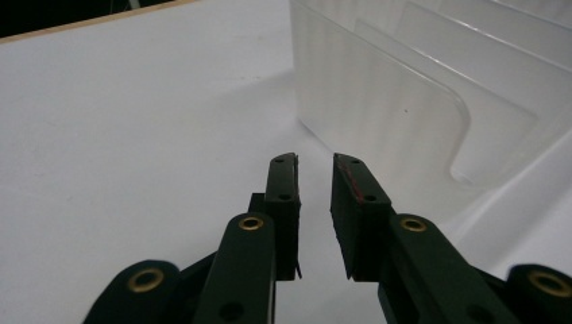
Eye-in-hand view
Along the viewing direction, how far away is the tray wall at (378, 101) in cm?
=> Close to 13.7 cm.
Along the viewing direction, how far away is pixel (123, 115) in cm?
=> Close to 22.2 cm.
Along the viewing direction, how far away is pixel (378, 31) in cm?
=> Close to 19.3 cm.
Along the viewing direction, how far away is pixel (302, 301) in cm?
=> Close to 14.2 cm.
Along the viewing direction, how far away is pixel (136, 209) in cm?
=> Close to 17.1 cm.
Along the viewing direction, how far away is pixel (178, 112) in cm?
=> Close to 22.6 cm.
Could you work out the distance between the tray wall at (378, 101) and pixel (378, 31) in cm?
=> Roughly 8.3 cm in a straight line.
